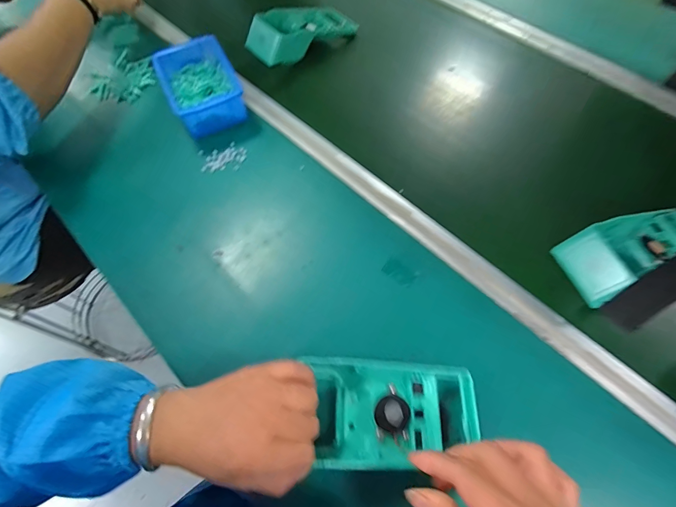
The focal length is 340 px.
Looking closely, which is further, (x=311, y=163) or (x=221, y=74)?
(x=221, y=74)

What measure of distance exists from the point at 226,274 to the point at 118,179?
0.239m

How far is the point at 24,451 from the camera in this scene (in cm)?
22.8

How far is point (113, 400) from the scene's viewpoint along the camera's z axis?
257 millimetres

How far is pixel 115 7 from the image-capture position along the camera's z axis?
21.04 inches

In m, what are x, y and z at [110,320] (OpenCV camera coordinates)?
(-0.731, 0.218, 1.099)

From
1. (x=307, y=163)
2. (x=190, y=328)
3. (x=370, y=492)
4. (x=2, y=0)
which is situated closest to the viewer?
(x=370, y=492)

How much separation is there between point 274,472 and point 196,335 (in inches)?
7.70

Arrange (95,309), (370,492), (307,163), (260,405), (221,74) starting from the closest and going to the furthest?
1. (260,405)
2. (370,492)
3. (307,163)
4. (221,74)
5. (95,309)

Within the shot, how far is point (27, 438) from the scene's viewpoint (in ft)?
0.769

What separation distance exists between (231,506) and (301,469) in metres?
0.141

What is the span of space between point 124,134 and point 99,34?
246mm

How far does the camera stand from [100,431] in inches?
9.58

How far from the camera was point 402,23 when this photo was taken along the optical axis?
25.85 inches

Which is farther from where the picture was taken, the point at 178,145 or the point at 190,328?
the point at 178,145

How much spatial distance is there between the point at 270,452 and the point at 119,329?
1.080 m

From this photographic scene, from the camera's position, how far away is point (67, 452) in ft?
0.762

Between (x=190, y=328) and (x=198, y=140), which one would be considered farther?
(x=198, y=140)

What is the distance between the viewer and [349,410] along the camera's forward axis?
0.314 meters

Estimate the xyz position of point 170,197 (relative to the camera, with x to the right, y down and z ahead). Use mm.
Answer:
(-229, -77, 474)

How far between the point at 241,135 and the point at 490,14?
52.0cm

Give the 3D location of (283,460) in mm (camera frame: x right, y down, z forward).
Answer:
(-39, 148, 240)

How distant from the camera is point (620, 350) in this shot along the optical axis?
36.0 cm
